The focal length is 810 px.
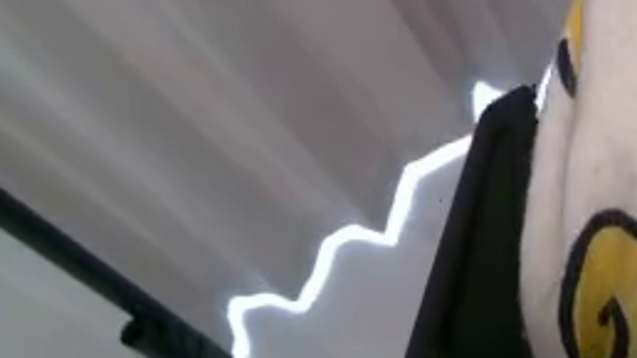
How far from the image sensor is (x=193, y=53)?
116.4 cm

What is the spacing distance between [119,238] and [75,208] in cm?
9.3

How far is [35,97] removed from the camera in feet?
3.581

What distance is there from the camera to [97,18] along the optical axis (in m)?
1.070

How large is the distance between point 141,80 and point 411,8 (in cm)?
43.5

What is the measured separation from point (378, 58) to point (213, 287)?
0.482 meters

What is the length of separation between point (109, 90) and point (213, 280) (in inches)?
16.80

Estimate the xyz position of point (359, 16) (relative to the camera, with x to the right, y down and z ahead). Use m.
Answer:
(0.065, -0.255, 1.256)

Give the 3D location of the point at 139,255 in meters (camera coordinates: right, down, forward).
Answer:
(-0.268, 0.116, 1.322)

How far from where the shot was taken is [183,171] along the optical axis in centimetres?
126.4

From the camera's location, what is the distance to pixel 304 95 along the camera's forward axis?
1299 mm

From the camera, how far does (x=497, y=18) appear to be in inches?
54.56

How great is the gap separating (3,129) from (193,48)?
10.12 inches

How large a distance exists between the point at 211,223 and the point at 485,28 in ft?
1.873

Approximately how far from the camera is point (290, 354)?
1.443 meters

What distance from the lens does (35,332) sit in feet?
4.272

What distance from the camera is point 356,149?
1423 mm

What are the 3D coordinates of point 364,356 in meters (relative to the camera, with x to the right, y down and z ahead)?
(0.081, 0.299, 1.382)
